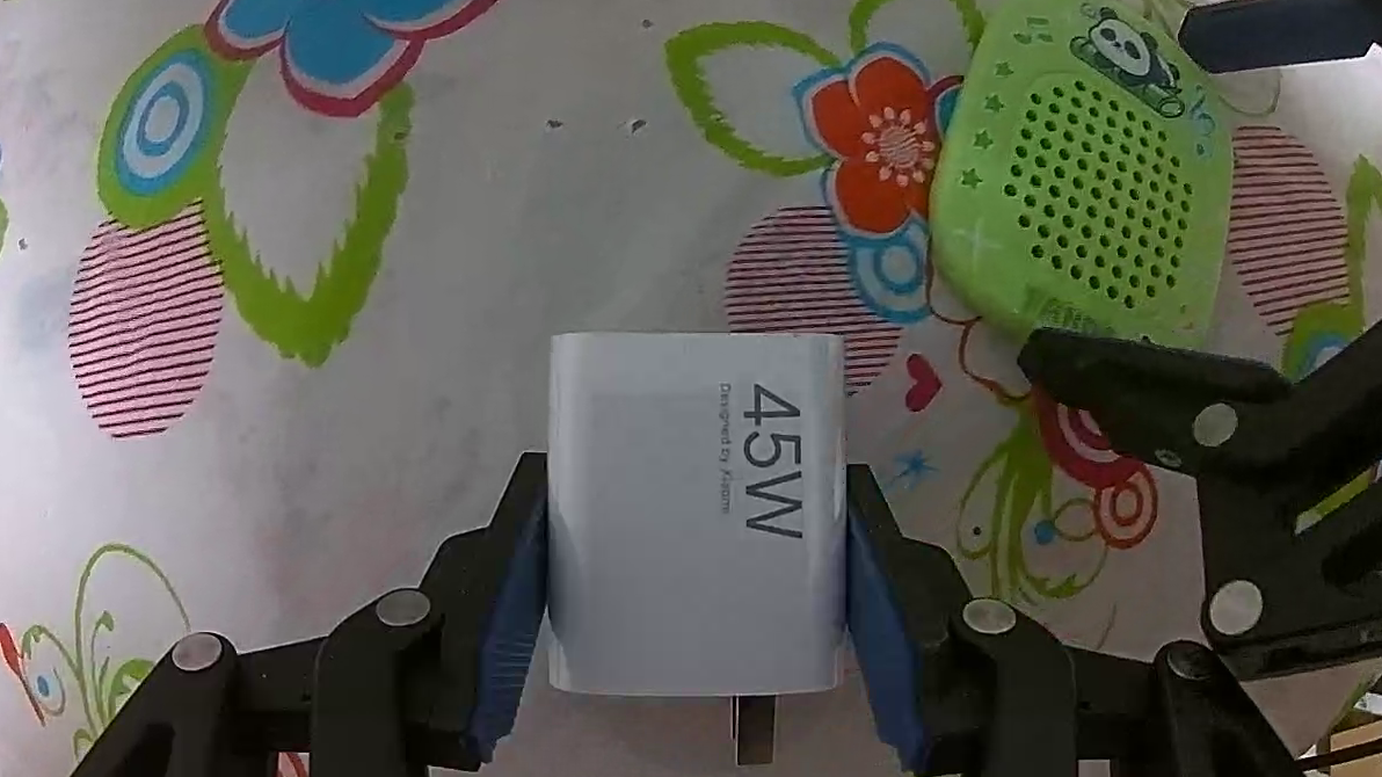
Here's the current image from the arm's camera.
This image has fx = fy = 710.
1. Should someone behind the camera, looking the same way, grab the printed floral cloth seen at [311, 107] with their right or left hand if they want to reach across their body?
right
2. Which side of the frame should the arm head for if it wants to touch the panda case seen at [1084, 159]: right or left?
right
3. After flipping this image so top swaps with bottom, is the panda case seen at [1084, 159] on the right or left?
right
